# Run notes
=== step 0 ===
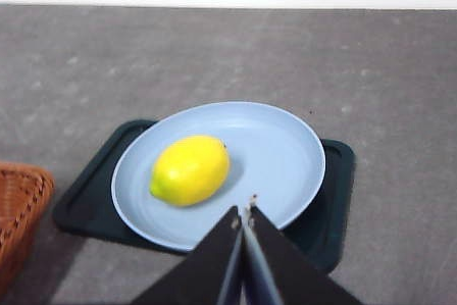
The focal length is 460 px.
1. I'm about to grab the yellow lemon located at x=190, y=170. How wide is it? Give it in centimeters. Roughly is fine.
6 cm.
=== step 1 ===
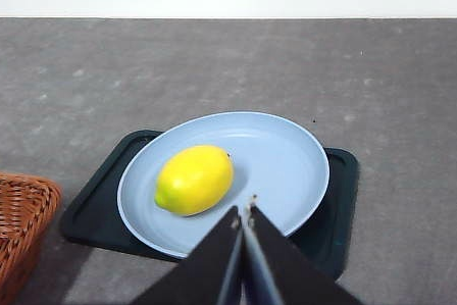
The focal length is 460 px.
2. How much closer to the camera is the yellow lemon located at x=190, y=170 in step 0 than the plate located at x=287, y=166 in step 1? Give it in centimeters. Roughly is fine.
6 cm.
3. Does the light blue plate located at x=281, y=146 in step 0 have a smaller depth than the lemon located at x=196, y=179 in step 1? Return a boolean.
False
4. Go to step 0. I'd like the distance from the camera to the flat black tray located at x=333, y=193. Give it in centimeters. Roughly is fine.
42 cm.
